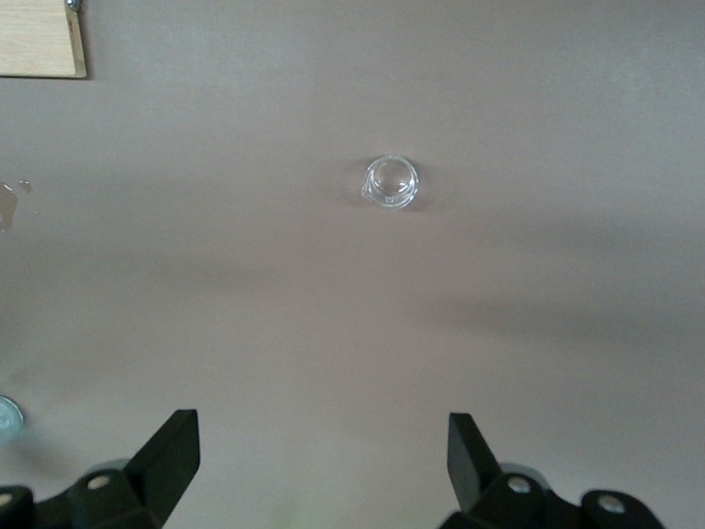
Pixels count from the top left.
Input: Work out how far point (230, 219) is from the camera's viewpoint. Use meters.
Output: about 0.471 metres
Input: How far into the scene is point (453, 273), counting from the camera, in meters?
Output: about 0.459 metres
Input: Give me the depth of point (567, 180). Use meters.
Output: about 0.417 metres
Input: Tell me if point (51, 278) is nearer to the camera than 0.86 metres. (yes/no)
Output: yes
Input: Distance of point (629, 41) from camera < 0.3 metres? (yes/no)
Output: no
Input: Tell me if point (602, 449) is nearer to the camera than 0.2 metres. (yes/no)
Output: no
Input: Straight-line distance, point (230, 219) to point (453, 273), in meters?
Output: about 0.250 metres
